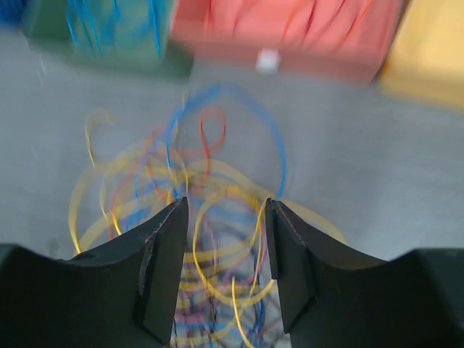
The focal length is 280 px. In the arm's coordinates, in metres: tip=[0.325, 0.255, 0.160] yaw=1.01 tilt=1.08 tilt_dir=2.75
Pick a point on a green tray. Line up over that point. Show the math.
Green tray: pixel (46, 29)
Where the gripper would land: (271, 215)
Offset right in the image ≈ -0.252 m
Offset up in the image ≈ 0.215 m
Image right, in the arm's axes = (cos(yaw), sin(yaw)) = (cos(1.01), sin(1.01)) = (0.532, 0.847)
Image up, in the arm's axes = (-sin(yaw), cos(yaw)) = (-0.847, 0.532)
Move = offset right × image right + offset up × image up = -0.252 × (0.532, 0.847) + 0.215 × (-0.847, 0.532) = (-0.316, -0.099) m
New position = tip + move = (0.325, 0.255) + (-0.316, -0.099) = (0.009, 0.156) m
Length of the move = √((-0.316)² + (-0.099)²) = 0.331 m
Lined up before moving (within 0.02 m)? 0.331 ≥ 0.02, so no
